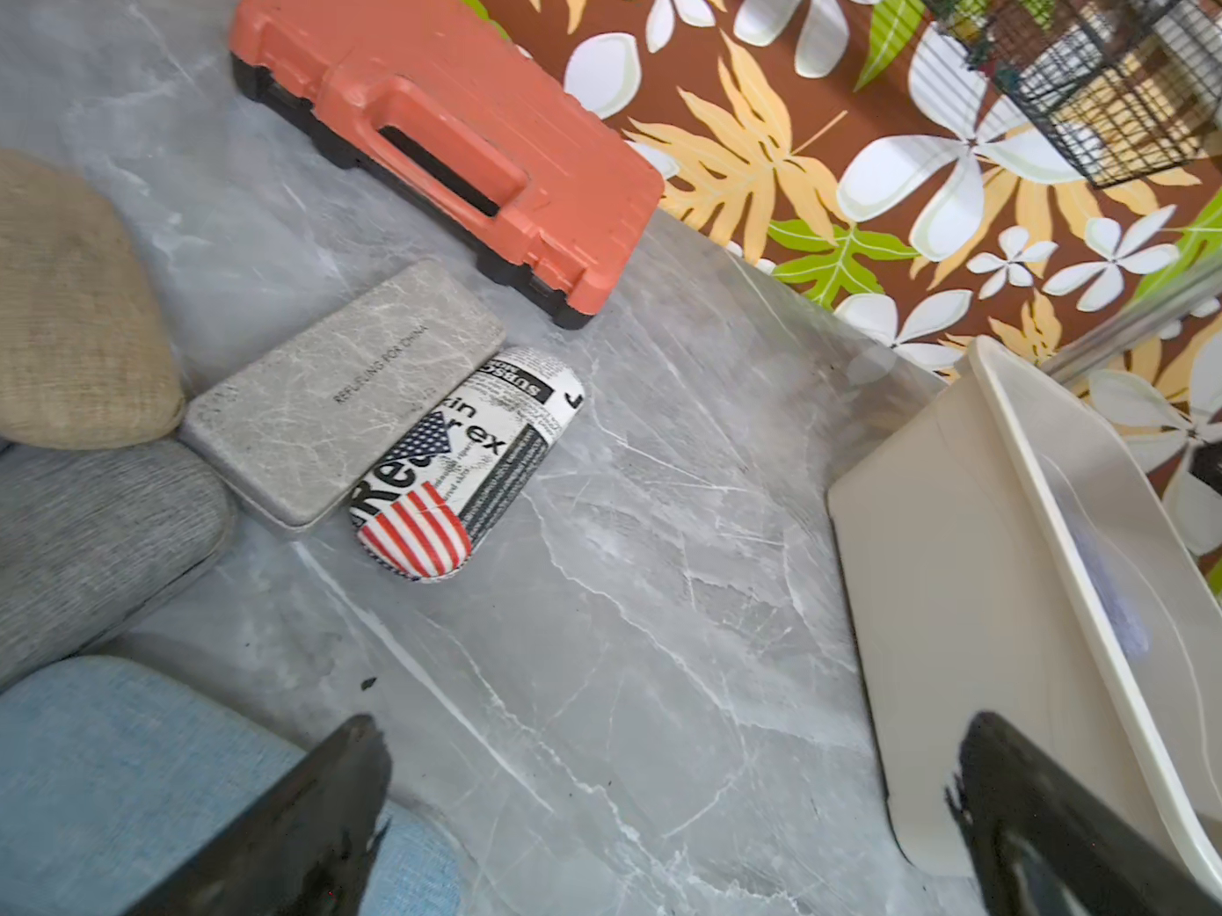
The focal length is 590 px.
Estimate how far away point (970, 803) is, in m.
0.095
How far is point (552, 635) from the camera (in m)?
0.318
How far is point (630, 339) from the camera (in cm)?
48.2
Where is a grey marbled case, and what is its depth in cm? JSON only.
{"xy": [297, 424], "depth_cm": 26.6}
